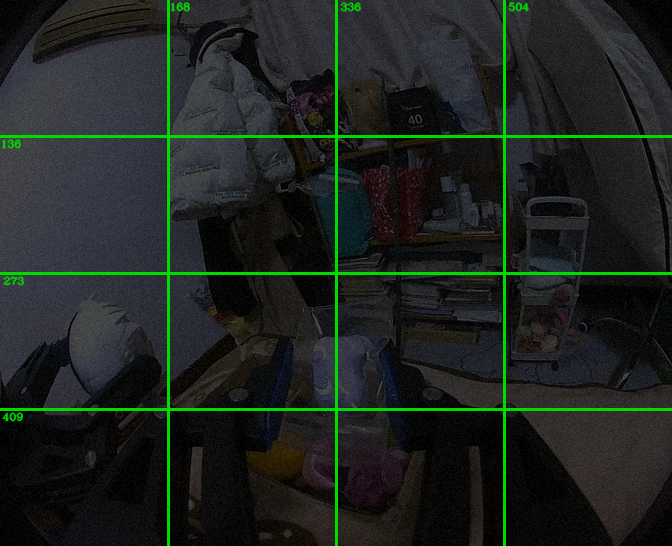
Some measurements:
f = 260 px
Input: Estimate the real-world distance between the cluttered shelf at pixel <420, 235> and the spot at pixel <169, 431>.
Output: 34.3 inches
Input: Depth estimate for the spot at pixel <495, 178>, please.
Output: 31.1 inches
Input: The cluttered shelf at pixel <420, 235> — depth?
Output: 32.9 inches
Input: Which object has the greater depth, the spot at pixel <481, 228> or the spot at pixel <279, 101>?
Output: the spot at pixel <279, 101>
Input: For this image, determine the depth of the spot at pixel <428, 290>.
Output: 36.6 inches
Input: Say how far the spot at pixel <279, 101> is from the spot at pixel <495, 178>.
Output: 36.0 inches
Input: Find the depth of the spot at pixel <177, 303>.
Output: 41.7 inches
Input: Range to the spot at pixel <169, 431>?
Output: 2.1 inches
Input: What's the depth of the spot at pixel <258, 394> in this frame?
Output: 3.1 inches
